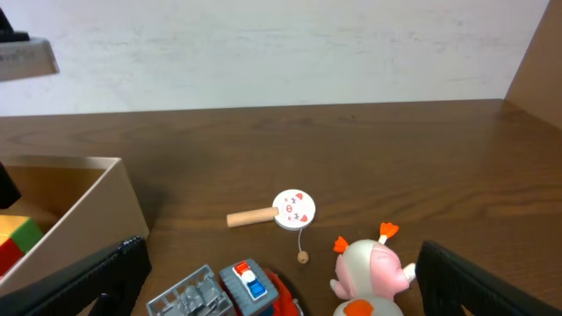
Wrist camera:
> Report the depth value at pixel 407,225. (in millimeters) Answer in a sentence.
The camera sees pixel 407,225 at a depth of 326 millimeters.
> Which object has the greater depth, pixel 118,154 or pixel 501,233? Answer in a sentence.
Of pixel 118,154 and pixel 501,233, the more distant from the viewpoint is pixel 118,154.
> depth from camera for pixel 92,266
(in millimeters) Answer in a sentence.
Measured from the camera, pixel 92,266 is 75 millimeters away.
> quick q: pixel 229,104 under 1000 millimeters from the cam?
yes
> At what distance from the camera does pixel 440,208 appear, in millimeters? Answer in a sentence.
The estimated depth of pixel 440,208 from the camera is 348 millimeters.
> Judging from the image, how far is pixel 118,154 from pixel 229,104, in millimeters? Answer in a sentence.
Pixel 118,154 and pixel 229,104 sit about 242 millimeters from each other.
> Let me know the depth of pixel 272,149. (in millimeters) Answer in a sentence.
Pixel 272,149 has a depth from the camera of 471 millimeters.
